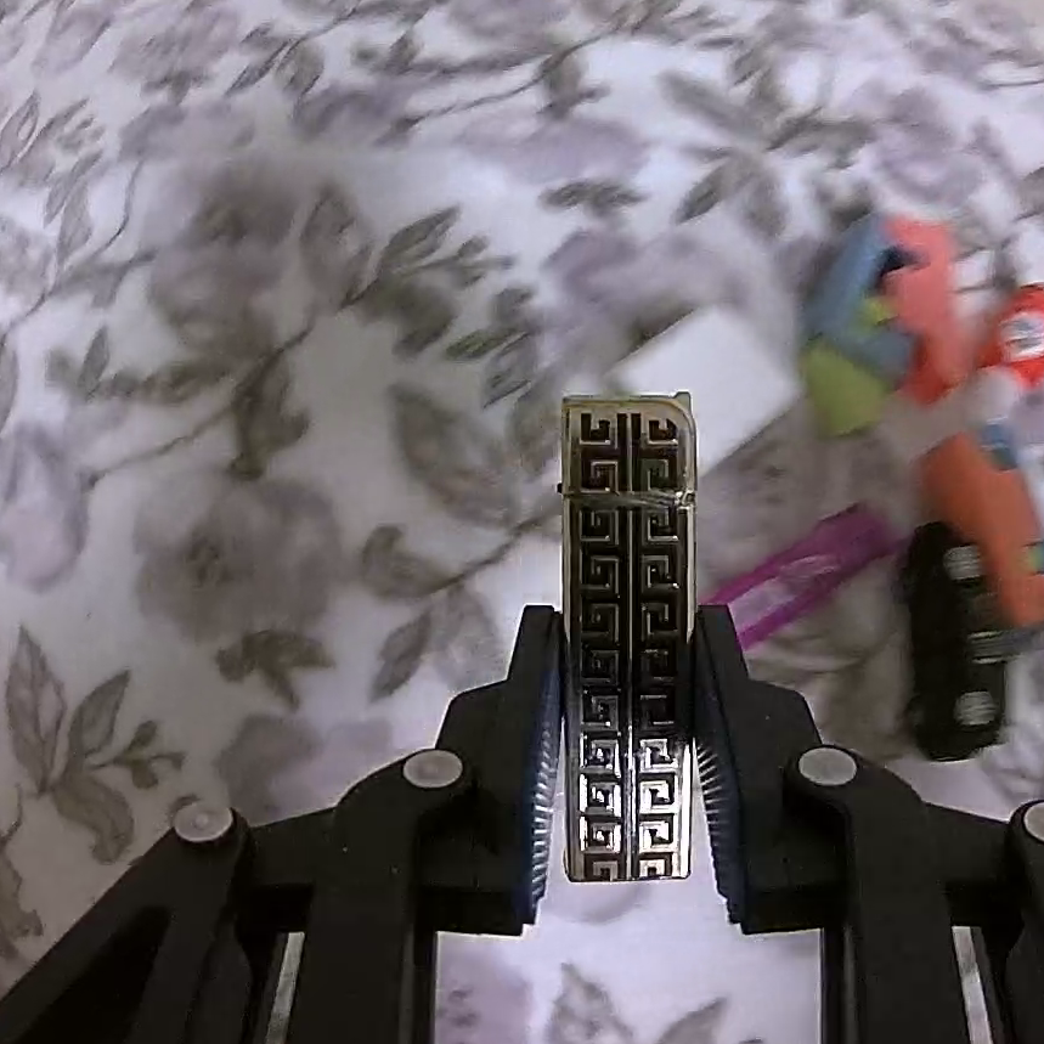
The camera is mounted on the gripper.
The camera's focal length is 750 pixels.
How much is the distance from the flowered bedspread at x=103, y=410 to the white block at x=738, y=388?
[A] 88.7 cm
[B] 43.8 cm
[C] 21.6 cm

[C] 21.6 cm

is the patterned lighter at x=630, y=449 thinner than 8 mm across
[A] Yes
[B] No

[B] No

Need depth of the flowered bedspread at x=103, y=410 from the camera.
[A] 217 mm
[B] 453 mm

[A] 217 mm

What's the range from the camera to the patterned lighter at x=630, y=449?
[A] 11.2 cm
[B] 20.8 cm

[A] 11.2 cm

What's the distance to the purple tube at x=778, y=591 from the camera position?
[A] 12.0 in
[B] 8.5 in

[B] 8.5 in

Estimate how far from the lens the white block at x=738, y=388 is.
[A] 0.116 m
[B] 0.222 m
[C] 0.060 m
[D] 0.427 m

[B] 0.222 m

